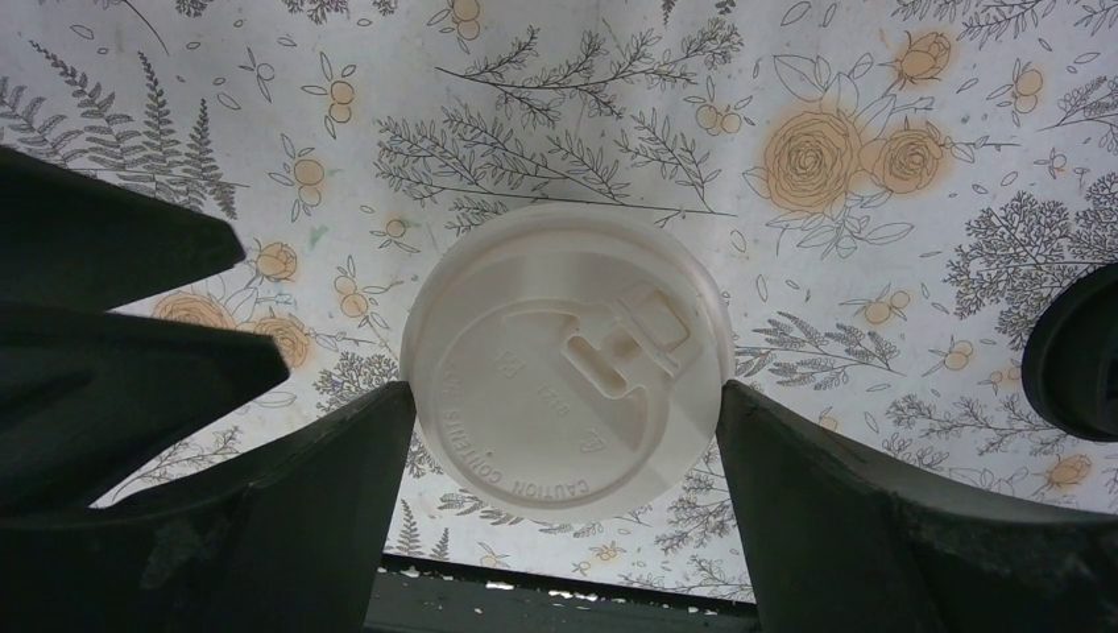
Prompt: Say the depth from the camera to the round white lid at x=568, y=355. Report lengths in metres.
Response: Roughly 0.143 m from the viewpoint.

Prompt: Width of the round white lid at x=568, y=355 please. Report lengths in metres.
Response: Roughly 0.083 m.

